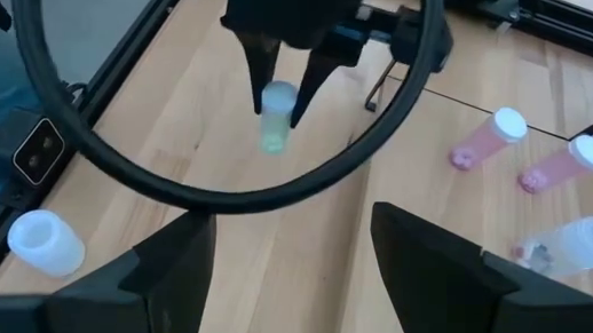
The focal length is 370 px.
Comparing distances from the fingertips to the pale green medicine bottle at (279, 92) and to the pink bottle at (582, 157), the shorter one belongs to the pale green medicine bottle.
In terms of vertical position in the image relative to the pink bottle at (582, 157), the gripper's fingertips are further down.
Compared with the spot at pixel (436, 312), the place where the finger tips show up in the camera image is higher.
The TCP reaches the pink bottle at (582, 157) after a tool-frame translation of 234 mm to the right, 40 mm down and 170 mm forward.
